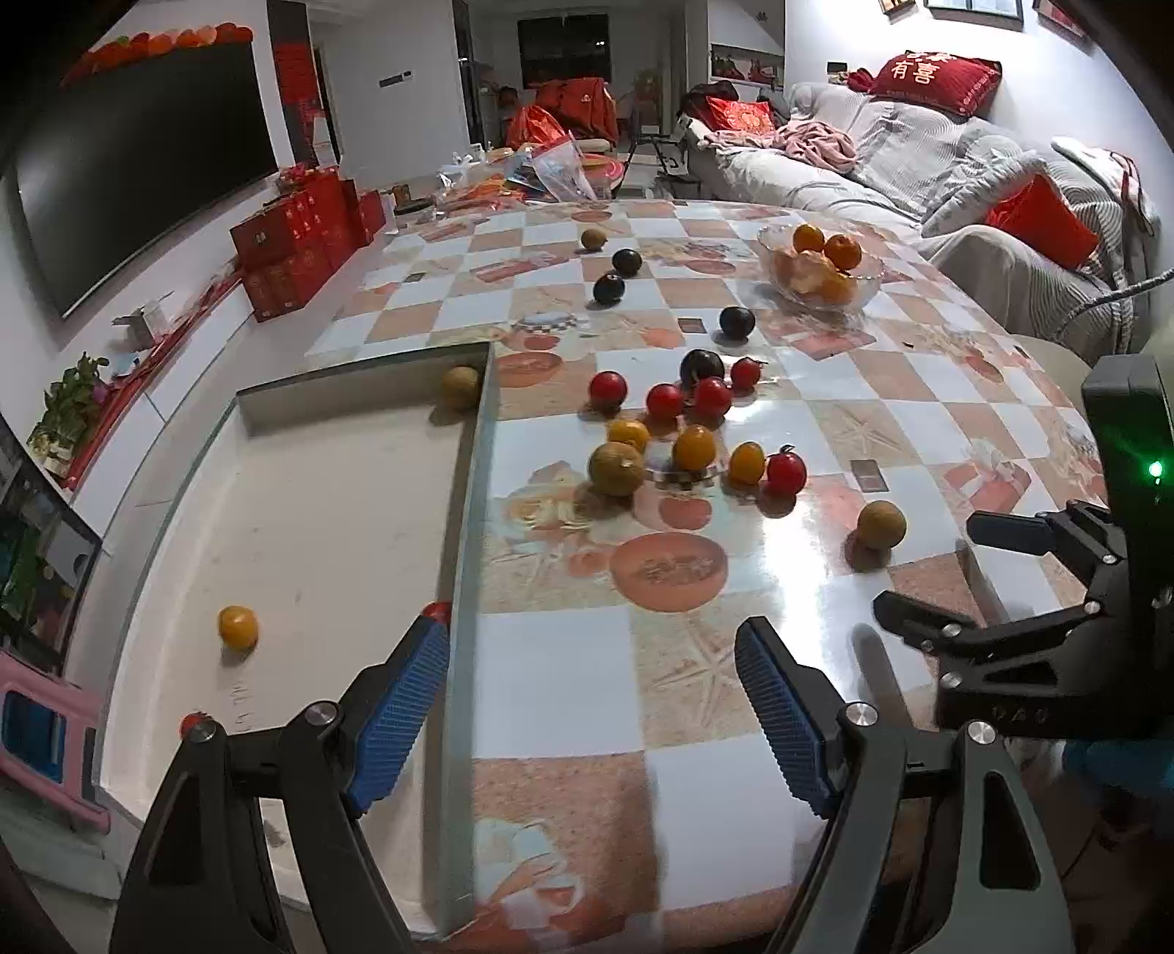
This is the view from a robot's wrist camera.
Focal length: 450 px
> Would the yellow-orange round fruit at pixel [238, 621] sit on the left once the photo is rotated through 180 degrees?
No
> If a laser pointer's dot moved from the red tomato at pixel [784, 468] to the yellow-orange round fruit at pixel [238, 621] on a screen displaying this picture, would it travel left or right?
Left
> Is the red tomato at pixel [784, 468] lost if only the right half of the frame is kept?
No
